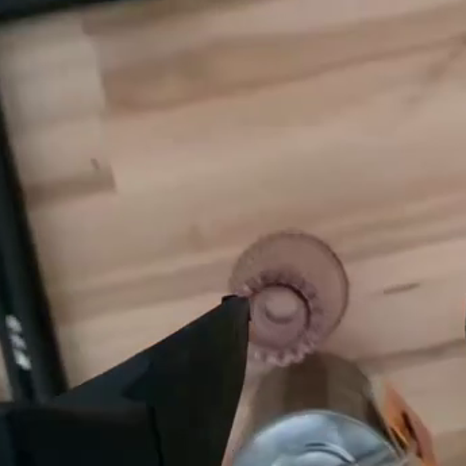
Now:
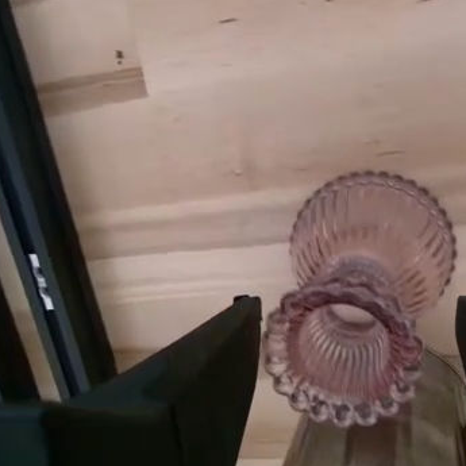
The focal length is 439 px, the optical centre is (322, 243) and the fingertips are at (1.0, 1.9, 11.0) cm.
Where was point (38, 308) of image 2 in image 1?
[13, 368]
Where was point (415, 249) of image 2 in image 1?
[318, 278]
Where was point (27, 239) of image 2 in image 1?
[8, 307]
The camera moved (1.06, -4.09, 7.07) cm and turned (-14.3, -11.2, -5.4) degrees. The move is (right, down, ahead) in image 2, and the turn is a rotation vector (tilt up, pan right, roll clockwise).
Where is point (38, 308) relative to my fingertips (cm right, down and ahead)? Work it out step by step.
Same point in image 1: (13, 368)
Lens distortion: small
Corrected for the turn = (13, 368) rotated by (14.3, 11.2, 5.4) degrees = (130, 226)
Disparity in x = 130 − 38 = 92 px
Pixels from centre = 130 − 322 = -192 px
Depth = (focal length × move right − pixels from centre × move ahead) / disparity = (439 × 1.06 − (-192) × 7.07) / 92 = (465.34 − (-1357.44)) / 92 = 1822.78 / 92 = 19.8 cm
Right of the camera ≈ -13.0 cm
Down from the camera ≈ 3.0 cm
Offset = (right, down, depth) − fingertips = (-13.0, 3.0, 19.8) − (1.0, 1.9, 11.0) = (-14.0, 1.1, 8.8) cm
Would the fingertips close on that exact spot? no
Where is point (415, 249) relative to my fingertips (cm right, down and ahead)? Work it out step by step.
Same point in image 1: (318, 278)
Lens distortion: small
Corrected for the turn = (318, 278) rotated by (14.3, 11.2, 5.4) degrees = (407, 171)
Disparity in y = 171 − 249 = -78 px
Pixels from centre = 171 − 243 = -72 px
Depth = (focal length × move down − pixels from centre × move ahead) / disparity = (439 × (-4.09) − (-72) × 7.07) / (-78) = (-1795.51 − (-509.04)) / (-78) = -1286.47 / (-78) = 16.5 cm
Right of the camera = (x − centre x) × depth / focal length = (415 − 322) × 16.5 / 439 = 3.5 cm
Down from the camera = (y − centre y) × depth / focal length = (249 − 243) × 16.5 / 439 = 0.2 cm
Offset = (right, down, depth) − fingertips = (3.5, 0.2, 16.5) − (1.0, 1.9, 11.0) = (2.5, -1.7, 5.5) cm
Would the fingertips close on that exact spot? no
